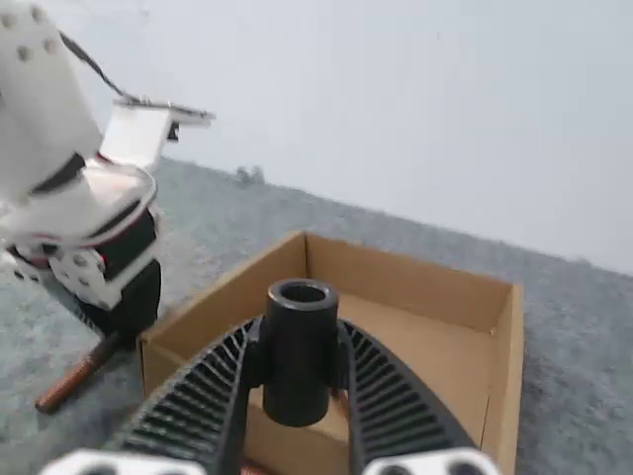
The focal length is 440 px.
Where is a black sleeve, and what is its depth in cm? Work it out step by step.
Location: (300, 396)
Opposite edges: (296, 427), (298, 278)
Size in pixels = √((298 - 296)² + (427 - 278)²) = 149 px
Actual size ≈ 3.9 cm
Depth = focal length × actual size / size in pixels = 440 × 3.9 / 149 = 11.5 cm
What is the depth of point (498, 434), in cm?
17.0
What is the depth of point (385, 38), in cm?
42.1
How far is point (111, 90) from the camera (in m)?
0.622
